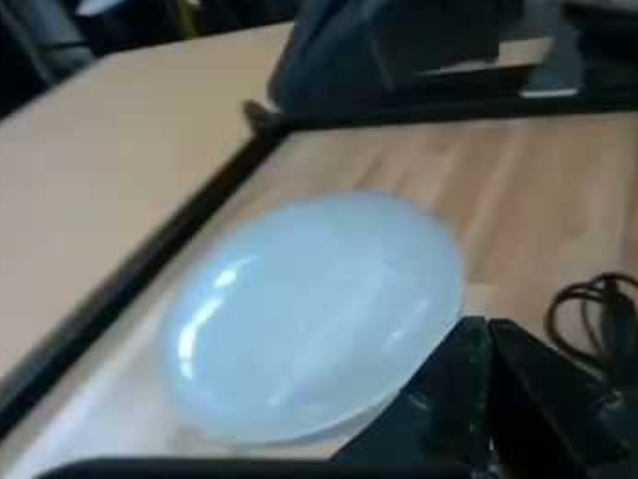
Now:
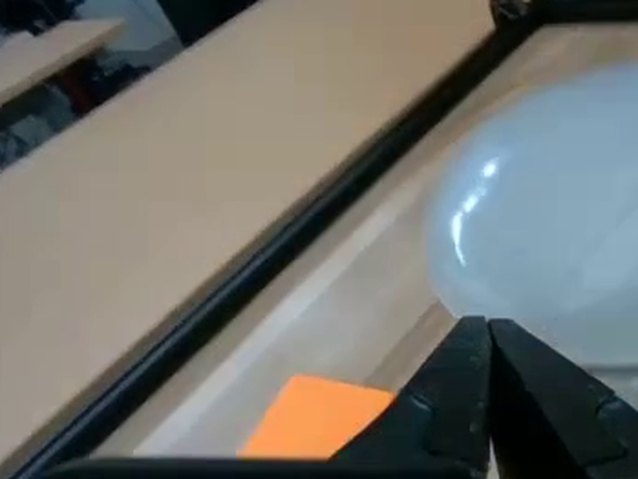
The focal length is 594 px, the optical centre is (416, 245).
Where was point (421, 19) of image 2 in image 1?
[184, 128]
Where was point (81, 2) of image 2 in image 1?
out of view
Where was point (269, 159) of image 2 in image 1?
[26, 282]
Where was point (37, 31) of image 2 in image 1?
out of view
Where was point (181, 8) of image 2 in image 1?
out of view
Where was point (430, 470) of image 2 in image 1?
on the gripper
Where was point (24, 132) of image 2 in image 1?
out of view
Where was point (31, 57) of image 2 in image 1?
out of view
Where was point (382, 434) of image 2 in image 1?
on the gripper
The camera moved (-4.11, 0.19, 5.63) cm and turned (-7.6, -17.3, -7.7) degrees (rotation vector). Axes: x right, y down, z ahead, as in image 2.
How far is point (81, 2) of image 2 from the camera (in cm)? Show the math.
In image 1: out of view, so can't triangulate
Estimated depth: about 257.4 cm
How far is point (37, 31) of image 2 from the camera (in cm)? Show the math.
In image 1: out of view, so can't triangulate
Estimated depth: about 227.4 cm
